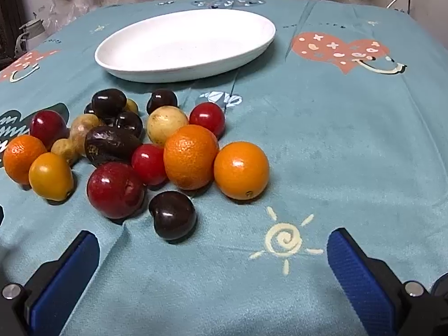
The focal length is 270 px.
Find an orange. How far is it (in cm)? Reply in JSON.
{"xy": [192, 147], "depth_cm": 17.6}
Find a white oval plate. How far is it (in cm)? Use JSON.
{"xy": [192, 44], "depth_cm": 39.2}
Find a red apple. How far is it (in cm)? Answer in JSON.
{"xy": [115, 187], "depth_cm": 16.8}
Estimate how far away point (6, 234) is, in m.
0.17
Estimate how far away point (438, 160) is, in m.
0.18
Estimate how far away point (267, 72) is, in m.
0.31
